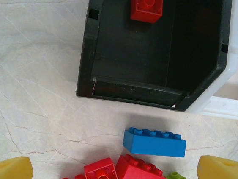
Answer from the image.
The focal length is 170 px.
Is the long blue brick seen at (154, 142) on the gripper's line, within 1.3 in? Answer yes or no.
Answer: no
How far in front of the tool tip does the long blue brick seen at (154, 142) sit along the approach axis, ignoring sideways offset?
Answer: roughly 70 mm
